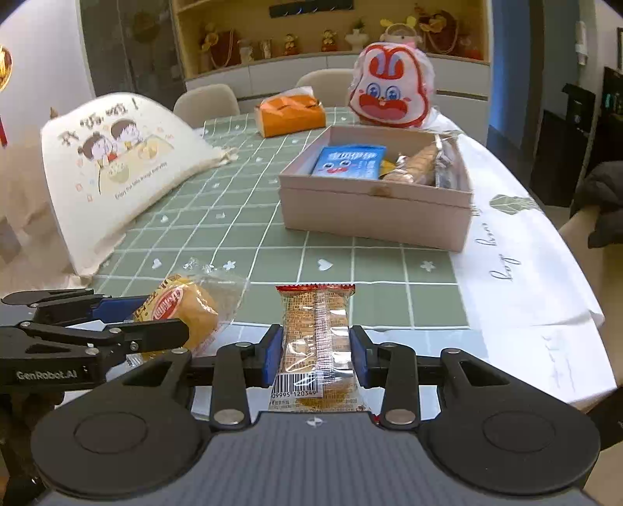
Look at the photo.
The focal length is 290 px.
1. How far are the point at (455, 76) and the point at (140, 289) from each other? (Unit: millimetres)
1591
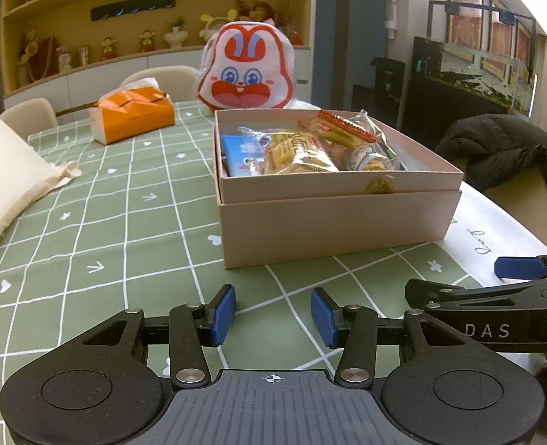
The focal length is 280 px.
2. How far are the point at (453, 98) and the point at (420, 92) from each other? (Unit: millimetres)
322
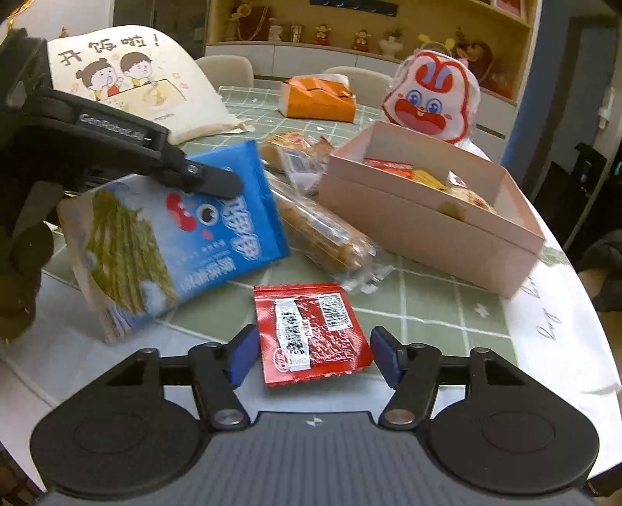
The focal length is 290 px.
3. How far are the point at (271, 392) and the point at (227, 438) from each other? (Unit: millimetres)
100
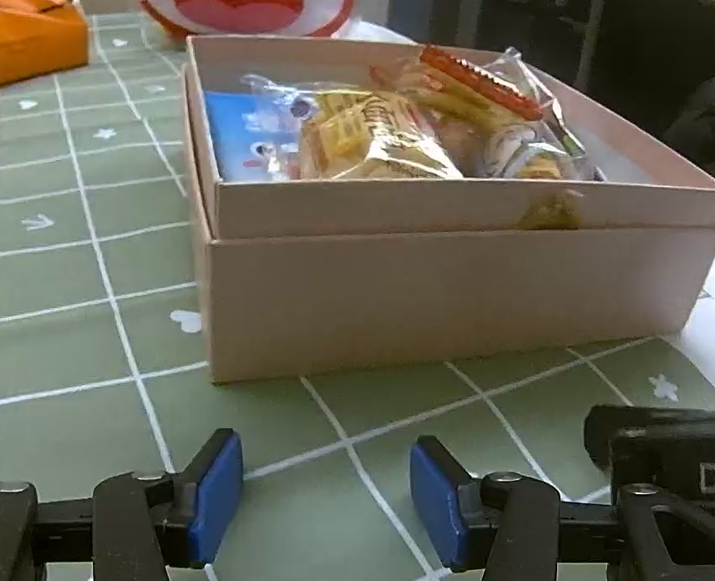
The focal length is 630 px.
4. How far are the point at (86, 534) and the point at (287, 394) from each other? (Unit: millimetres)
112
